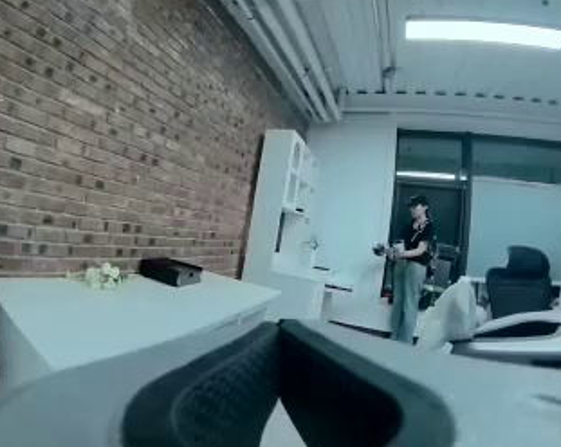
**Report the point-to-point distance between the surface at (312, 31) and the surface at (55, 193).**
Approximately 227 cm.

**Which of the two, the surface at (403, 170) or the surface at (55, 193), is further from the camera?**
The surface at (403, 170).

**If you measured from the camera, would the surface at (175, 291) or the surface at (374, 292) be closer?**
The surface at (175, 291).

